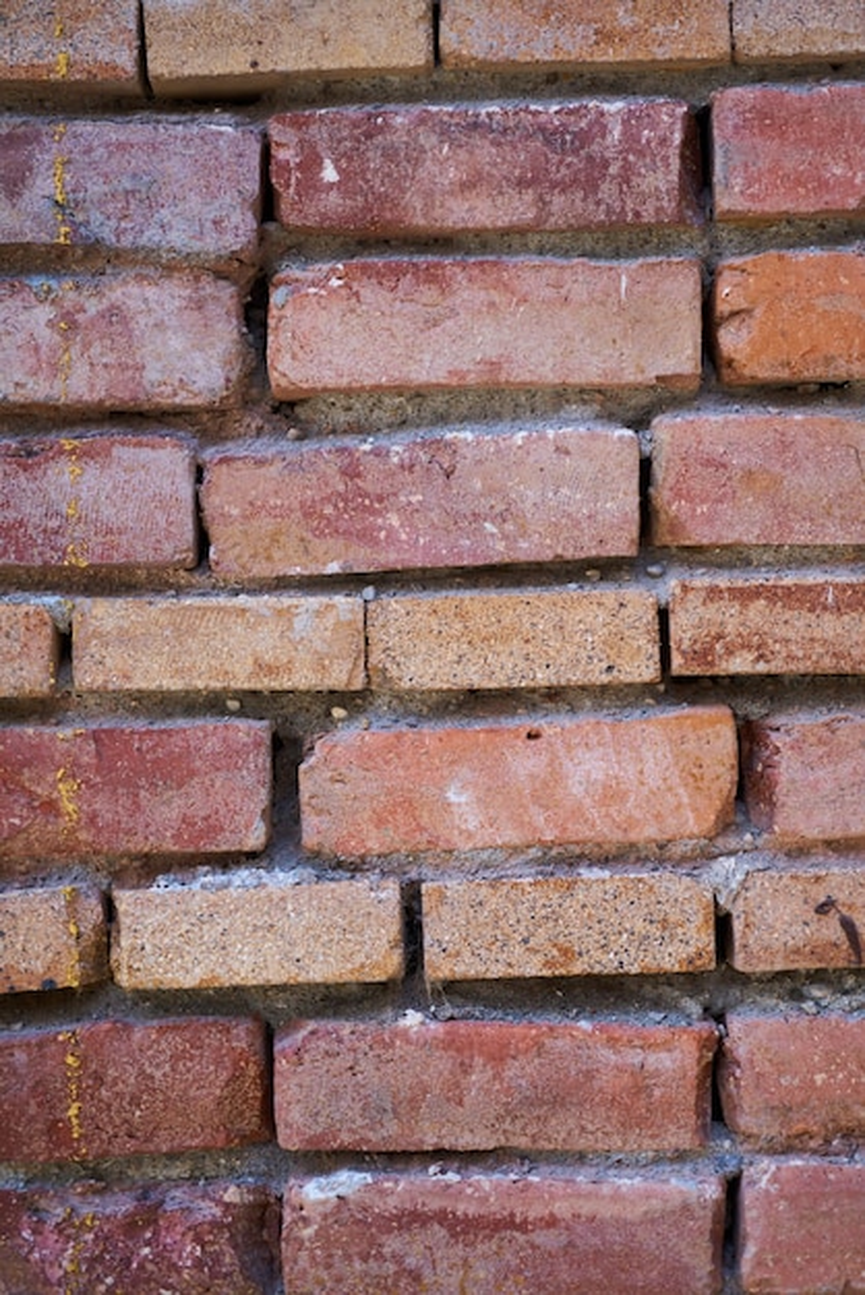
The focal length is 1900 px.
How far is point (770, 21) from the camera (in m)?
0.981
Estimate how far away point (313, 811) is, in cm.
97.3
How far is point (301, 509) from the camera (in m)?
0.979
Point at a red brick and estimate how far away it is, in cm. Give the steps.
Pixel: (501, 1233)
Opposite edges: (282, 1233), (721, 1229)
Size in pixels = sqrt((721 - 282)^2 + (1233 - 1229)^2) = 439 px
True size ≈ 22.0 cm
Depth = focal length * true size / size in pixels = 1900 * 22.0 / 439 = 95.2 cm
